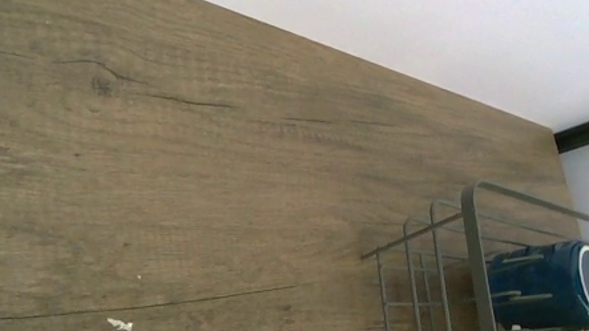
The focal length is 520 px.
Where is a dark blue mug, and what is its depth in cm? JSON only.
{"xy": [544, 286], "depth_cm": 48.4}
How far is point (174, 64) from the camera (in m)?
0.364
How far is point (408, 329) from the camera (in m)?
0.452
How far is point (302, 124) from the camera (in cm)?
43.6
